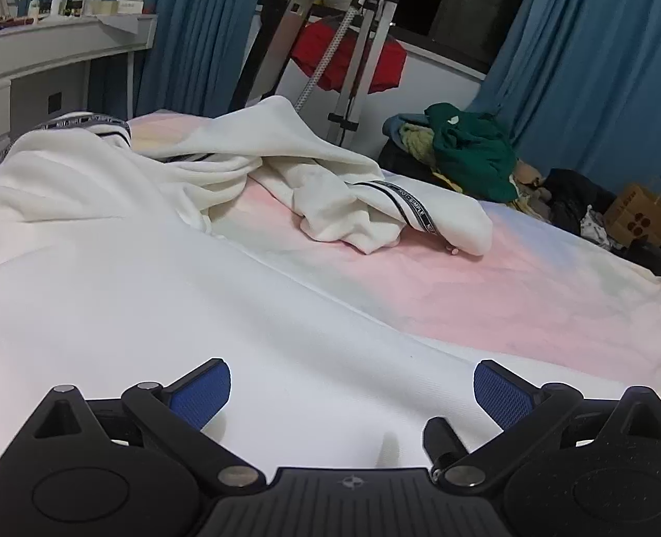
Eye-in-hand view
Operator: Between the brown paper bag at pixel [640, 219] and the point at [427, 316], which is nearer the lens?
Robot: point at [427, 316]
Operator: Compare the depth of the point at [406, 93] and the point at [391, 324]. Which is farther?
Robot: point at [406, 93]
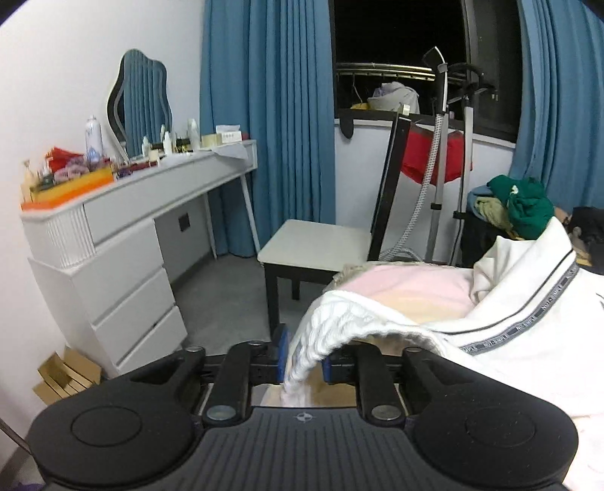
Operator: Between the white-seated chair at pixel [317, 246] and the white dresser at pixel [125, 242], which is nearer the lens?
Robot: white dresser
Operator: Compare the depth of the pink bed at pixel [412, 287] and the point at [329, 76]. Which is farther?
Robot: point at [329, 76]
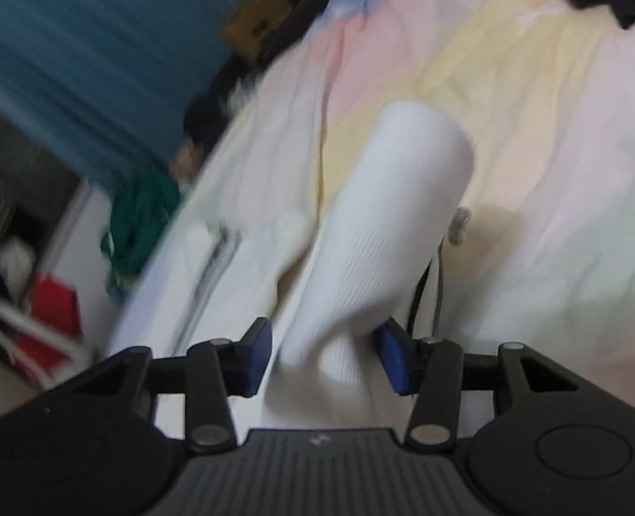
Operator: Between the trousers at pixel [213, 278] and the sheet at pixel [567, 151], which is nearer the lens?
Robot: sheet
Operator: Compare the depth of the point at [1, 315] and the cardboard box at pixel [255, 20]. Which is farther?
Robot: cardboard box at pixel [255, 20]
